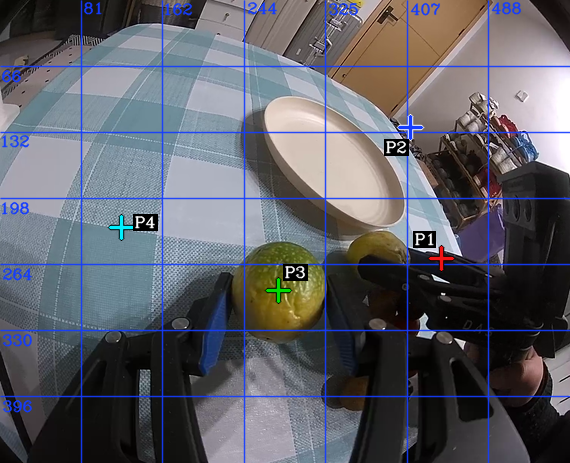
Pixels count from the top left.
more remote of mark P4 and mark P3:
mark P4
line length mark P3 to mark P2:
268.1 centimetres
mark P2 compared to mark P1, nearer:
mark P1
